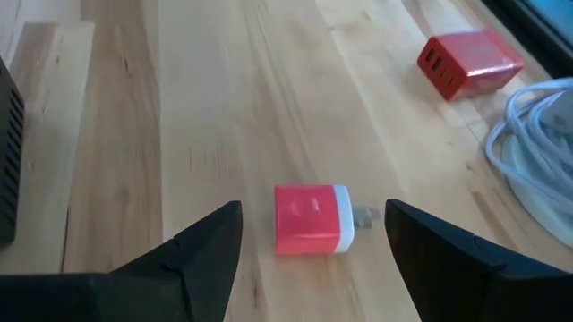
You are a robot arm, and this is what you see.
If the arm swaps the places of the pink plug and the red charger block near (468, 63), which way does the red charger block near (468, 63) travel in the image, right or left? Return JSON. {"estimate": "left"}
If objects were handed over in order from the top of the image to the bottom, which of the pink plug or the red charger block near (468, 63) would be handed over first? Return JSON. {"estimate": "the red charger block"}
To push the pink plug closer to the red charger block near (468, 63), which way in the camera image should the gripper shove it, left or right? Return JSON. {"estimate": "right"}
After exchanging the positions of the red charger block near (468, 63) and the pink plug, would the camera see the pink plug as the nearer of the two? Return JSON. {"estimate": "no"}
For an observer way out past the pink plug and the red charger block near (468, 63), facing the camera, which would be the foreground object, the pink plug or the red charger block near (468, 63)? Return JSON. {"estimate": "the red charger block"}
